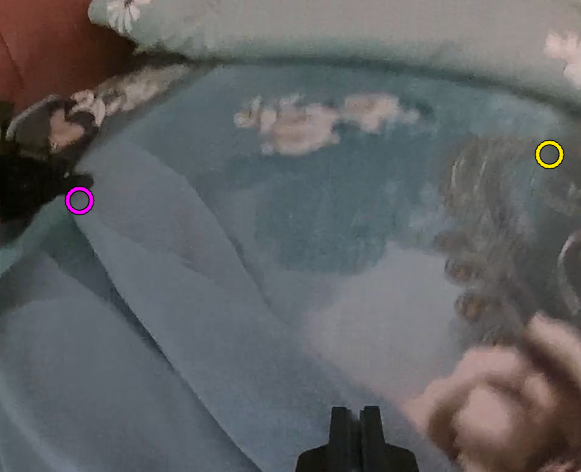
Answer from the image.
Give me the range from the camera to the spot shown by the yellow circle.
Approx. 11.2 inches

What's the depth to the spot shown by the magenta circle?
Approx. 15.0 inches

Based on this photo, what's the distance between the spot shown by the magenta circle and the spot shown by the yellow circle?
Approx. 19.0 inches

